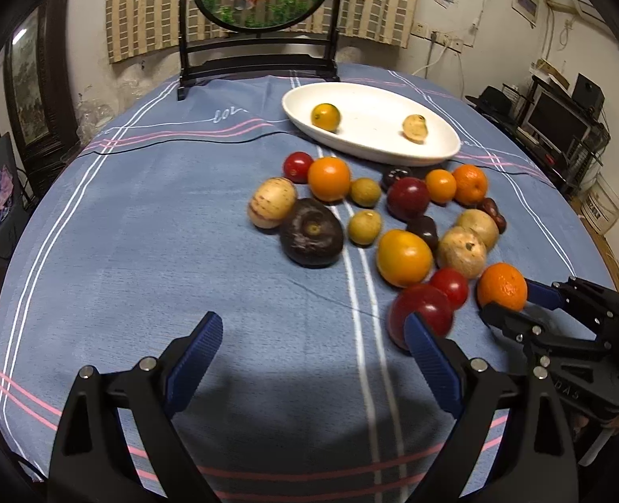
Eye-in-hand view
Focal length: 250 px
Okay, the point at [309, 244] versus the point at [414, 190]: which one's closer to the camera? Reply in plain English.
Weighing the point at [309, 244] against the point at [414, 190] for camera distance, the nearer is the point at [309, 244].
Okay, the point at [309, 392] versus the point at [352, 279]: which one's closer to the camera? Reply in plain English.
Weighing the point at [309, 392] against the point at [352, 279] for camera distance, the nearer is the point at [309, 392].
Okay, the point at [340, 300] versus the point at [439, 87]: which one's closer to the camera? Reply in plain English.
Weighing the point at [340, 300] against the point at [439, 87] for camera distance, the nearer is the point at [340, 300].
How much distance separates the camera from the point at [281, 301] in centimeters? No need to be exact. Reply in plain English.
The point at [281, 301] lies at roughly 15 centimeters from the camera.
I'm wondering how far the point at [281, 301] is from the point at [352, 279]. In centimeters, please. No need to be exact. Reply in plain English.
distance from the point at [352, 279] to the point at [281, 301] is roughly 5 centimeters
